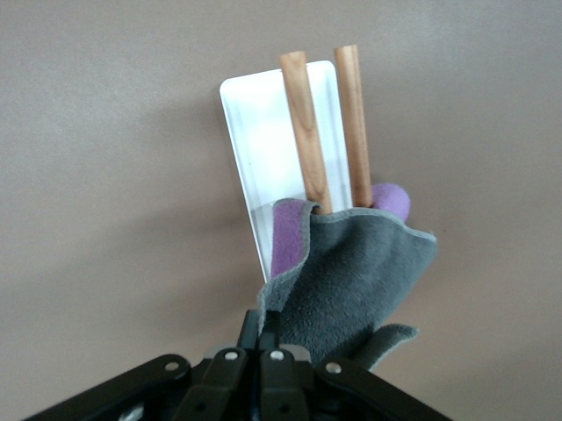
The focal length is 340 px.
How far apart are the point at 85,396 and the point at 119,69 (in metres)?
0.265

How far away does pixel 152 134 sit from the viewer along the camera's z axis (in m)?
0.301

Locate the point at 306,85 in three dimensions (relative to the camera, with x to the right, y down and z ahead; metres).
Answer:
(0.012, -0.072, 0.191)

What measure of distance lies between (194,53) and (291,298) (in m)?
0.223

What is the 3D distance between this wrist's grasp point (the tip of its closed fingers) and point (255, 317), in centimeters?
2.0

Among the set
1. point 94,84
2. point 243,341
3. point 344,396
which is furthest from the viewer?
point 94,84

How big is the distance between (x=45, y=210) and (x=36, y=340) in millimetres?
134

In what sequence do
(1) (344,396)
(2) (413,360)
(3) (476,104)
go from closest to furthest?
(1) (344,396), (3) (476,104), (2) (413,360)

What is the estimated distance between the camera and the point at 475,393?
0.490 metres

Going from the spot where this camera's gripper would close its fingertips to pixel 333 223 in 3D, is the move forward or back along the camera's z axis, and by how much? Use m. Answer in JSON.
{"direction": "forward", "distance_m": 0.038}

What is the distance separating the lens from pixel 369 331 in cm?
22.4

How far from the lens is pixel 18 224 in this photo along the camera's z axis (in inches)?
11.71

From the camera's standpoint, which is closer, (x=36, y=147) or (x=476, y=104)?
(x=36, y=147)

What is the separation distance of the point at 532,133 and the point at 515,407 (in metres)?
0.417

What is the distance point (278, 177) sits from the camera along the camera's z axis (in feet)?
1.084

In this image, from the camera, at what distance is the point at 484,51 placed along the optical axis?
13.57 inches

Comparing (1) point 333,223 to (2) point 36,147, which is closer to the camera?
(1) point 333,223

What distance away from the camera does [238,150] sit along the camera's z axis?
0.316m

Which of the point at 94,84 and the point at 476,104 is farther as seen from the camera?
the point at 476,104

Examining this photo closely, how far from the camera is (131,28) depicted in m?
0.274

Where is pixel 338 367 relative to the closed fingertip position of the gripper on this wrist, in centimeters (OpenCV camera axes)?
(2.8, -1.2, -5.4)

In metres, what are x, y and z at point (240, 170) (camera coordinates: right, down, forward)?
(-0.041, -0.041, 0.320)

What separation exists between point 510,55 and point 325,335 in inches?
13.92

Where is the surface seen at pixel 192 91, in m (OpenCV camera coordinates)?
(-0.080, -0.108, 0.298)

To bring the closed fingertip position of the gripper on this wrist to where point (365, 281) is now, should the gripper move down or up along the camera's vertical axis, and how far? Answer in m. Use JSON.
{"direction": "up", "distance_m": 0.020}

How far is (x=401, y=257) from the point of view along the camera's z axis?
233 mm

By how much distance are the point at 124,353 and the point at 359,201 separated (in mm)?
292
